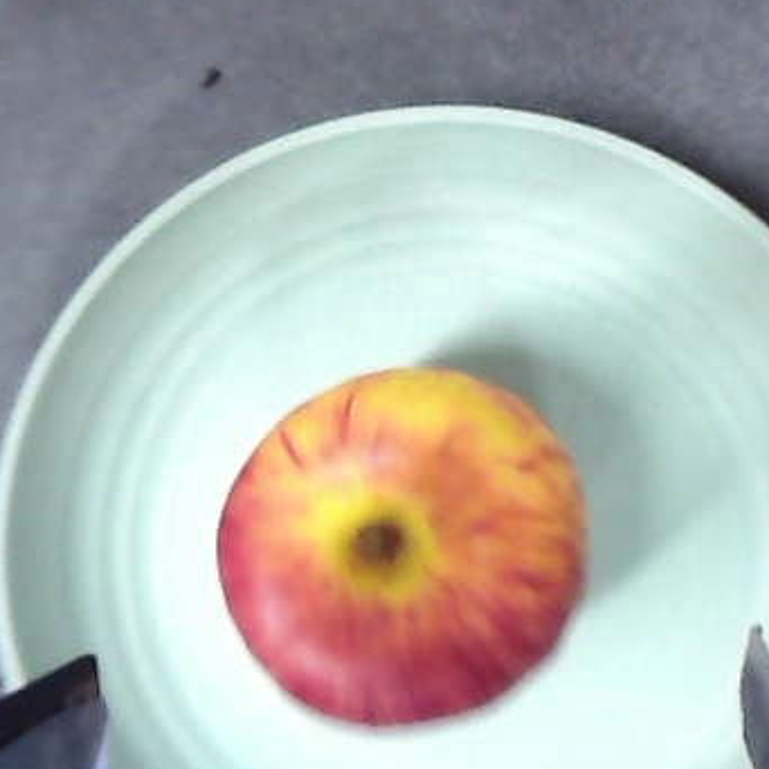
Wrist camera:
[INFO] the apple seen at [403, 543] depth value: 6.9 in
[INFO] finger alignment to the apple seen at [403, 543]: Left: 0.2 in, then up: 0.0 in
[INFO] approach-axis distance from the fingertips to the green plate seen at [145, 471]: 4.3 in
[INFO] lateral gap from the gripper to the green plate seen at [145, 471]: Left: 2.6 in
